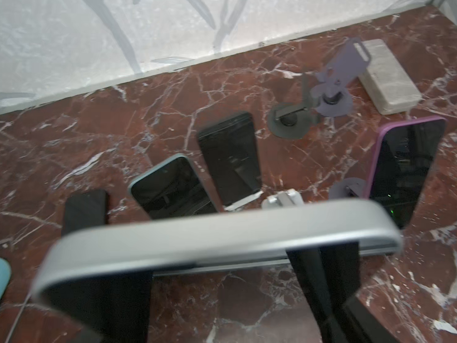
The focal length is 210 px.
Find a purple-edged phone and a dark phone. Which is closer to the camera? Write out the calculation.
Purple-edged phone: pixel (407, 143), depth ≈ 21.5 cm
Dark phone: pixel (226, 141), depth ≈ 24.8 cm
Depths: 21.5 < 24.8
Closer: purple-edged phone
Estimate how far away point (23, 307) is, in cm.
30.0
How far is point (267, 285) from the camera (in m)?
0.295
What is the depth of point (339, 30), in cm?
51.5
